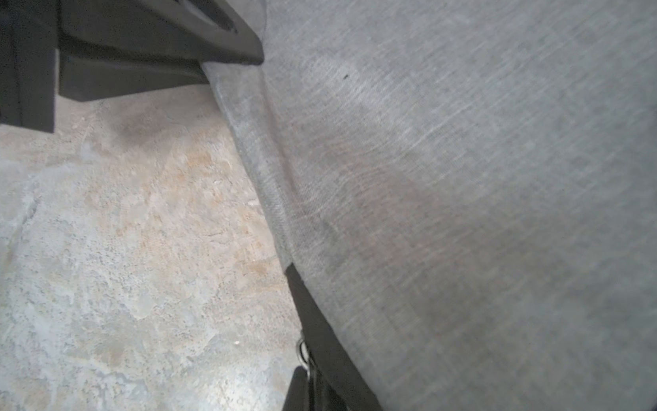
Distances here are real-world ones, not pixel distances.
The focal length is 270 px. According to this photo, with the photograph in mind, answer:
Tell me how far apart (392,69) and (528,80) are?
0.162 ft

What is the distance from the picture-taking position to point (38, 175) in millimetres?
158

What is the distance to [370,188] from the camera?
10.4cm

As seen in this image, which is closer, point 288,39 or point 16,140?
point 288,39

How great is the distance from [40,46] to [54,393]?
13.1 centimetres

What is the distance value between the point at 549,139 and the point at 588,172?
0.60 inches

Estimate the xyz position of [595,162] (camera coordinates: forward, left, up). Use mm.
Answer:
(92, -88, 13)

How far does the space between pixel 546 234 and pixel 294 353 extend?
98 millimetres

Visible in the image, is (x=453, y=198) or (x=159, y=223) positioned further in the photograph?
(x=159, y=223)

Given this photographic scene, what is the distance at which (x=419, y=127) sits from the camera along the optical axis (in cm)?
10.3

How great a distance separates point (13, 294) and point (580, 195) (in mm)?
253

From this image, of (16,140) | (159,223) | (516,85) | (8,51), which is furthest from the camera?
(16,140)

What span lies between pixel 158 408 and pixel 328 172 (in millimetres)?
115

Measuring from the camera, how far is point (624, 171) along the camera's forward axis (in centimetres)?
9.0

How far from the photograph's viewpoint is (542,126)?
9.8cm

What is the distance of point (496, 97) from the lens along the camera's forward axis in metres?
0.10

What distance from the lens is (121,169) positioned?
0.15 m

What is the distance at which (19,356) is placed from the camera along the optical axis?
0.12m

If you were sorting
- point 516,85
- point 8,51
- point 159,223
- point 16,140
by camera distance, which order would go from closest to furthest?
1. point 8,51
2. point 516,85
3. point 159,223
4. point 16,140

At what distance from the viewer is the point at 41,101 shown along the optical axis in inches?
3.53

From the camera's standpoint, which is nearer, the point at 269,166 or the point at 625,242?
the point at 625,242

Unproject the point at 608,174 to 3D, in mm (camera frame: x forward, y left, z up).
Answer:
(90, -90, 9)

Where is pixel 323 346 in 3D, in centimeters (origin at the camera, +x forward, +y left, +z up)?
(9.1, 0.2, -4.6)
